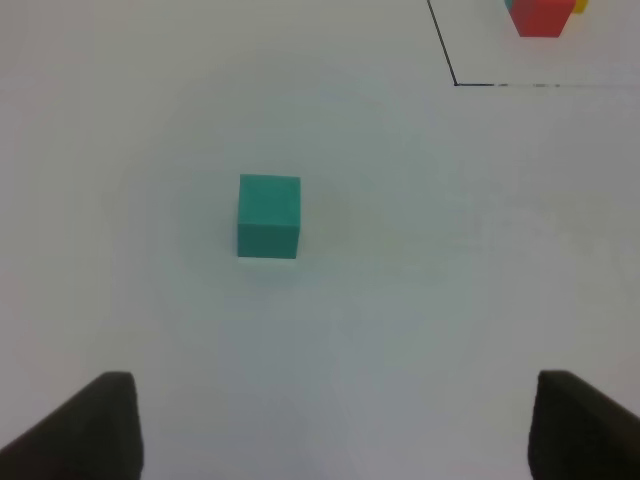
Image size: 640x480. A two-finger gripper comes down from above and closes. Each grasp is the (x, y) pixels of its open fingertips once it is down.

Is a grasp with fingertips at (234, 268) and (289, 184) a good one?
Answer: Yes

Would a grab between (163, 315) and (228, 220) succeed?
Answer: No

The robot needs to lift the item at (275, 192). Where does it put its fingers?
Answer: [[224, 224], [315, 228]]

